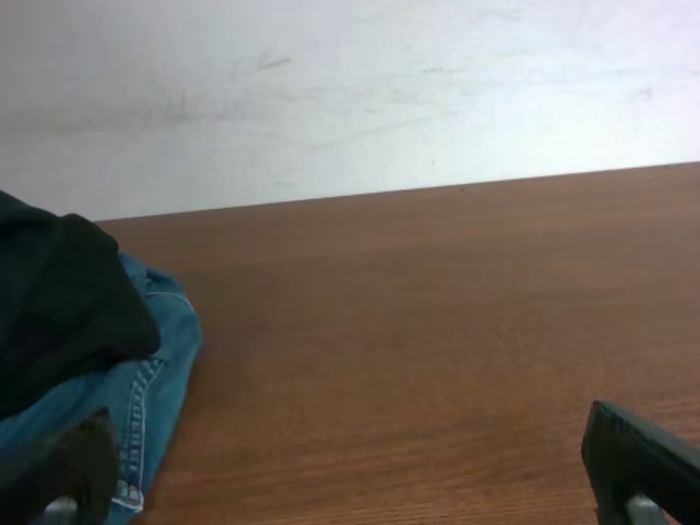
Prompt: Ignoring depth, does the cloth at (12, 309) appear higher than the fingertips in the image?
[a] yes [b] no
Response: a

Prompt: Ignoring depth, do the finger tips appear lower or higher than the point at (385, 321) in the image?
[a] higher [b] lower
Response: b

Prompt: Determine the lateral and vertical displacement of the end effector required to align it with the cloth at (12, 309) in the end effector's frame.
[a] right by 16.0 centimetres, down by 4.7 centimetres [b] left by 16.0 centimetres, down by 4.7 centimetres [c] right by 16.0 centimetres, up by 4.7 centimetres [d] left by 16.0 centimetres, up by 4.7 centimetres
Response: b

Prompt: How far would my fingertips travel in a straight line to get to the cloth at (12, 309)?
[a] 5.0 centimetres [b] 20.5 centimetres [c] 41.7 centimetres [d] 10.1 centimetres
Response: b

